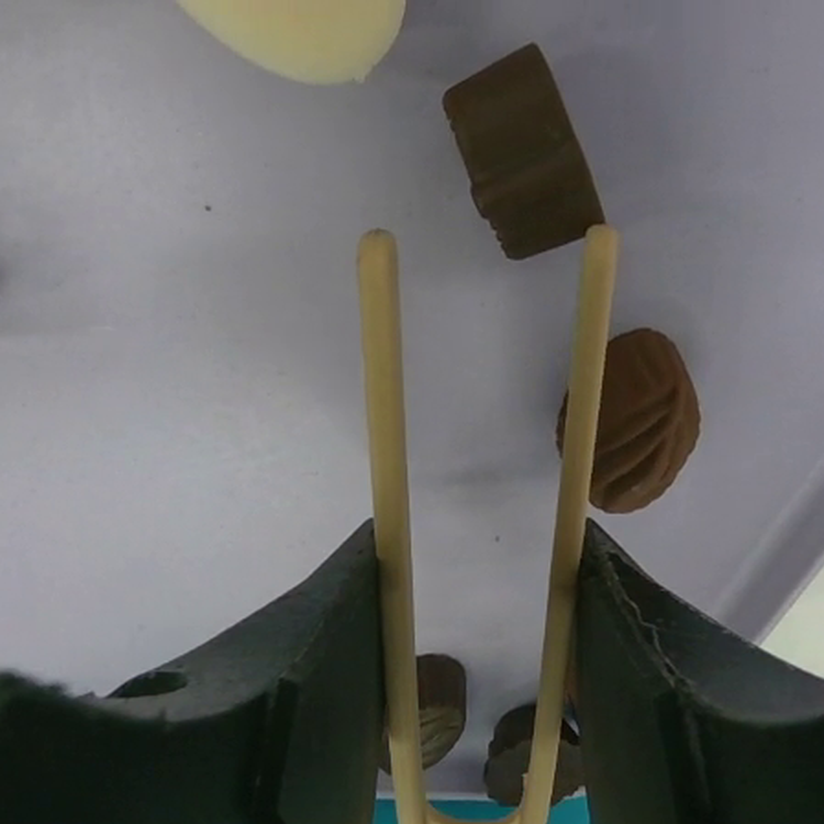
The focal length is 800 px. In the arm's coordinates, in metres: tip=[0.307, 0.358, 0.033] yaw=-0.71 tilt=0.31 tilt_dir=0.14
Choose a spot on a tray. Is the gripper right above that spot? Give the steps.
Tray: pixel (41, 509)
Spot straight below the gripper: (461, 471)
Gap right in the image ≈ -0.081 m
Gap up in the image ≈ 0.001 m
Image right, in the arm's axes = (cos(yaw), sin(yaw)) = (cos(-0.71), sin(-0.71)) = (0.758, -0.652)
Image up, in the arm's axes = (-sin(yaw), cos(yaw)) = (0.652, 0.758)
Move = gap right × image right + gap up × image up = -0.081 × (0.758, -0.652) + 0.001 × (0.652, 0.758) = (-0.061, 0.054) m
Goal = tip + move = (0.307, 0.358) + (-0.061, 0.054) = (0.246, 0.412) m
Distance to move = √((-0.061)² + 0.054²) = 0.081 m
Lined up (within 0.02 m)? 0.081 ≥ 0.02, so no
